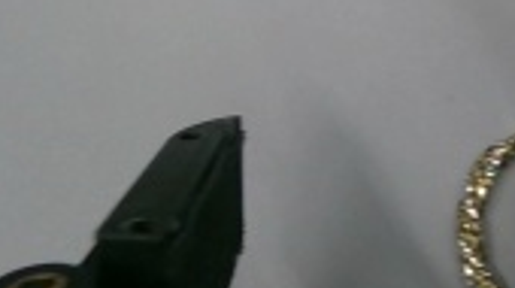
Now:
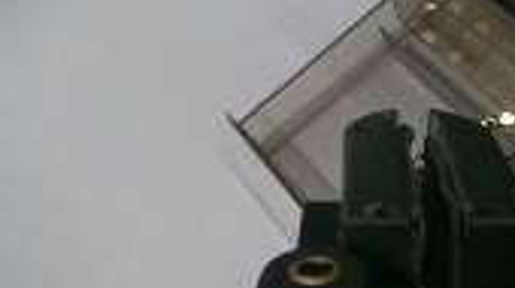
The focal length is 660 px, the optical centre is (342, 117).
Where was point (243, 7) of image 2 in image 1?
out of view
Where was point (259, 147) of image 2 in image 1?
out of view
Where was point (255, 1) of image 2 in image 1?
out of view
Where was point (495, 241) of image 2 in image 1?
on the gripper
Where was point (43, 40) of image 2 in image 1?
out of view
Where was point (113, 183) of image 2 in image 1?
out of view
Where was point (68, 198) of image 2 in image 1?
out of view
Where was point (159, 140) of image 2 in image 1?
out of view
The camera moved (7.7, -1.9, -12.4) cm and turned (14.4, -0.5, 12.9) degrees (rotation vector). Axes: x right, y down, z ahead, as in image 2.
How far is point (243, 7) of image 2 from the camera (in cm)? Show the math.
In image 1: out of view, so can't triangulate
Depth: about 29.4 cm
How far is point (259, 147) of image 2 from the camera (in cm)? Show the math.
In image 1: out of view, so can't triangulate
Depth: about 25.1 cm
